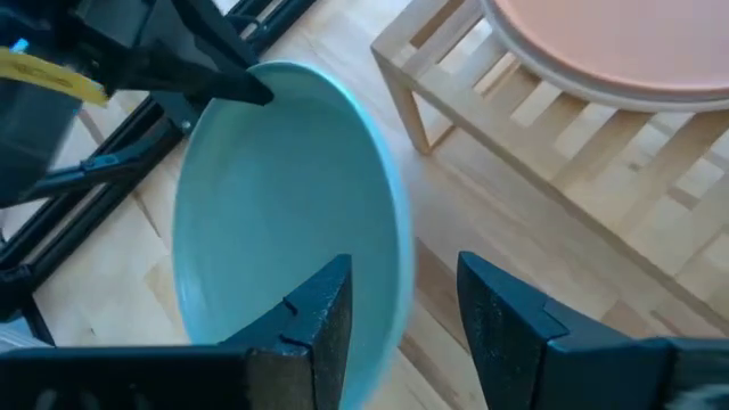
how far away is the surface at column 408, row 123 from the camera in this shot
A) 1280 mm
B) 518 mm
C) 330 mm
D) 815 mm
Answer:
C)
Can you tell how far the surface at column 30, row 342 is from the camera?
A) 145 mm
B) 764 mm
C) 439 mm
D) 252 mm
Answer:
C)
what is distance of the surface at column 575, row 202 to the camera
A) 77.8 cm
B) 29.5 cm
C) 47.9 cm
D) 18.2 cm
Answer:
D)
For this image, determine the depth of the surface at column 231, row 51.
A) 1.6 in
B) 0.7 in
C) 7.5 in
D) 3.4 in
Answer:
C)
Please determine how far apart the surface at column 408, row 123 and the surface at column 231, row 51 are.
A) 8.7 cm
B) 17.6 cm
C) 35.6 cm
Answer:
B)
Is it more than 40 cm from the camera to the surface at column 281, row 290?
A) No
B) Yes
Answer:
A)
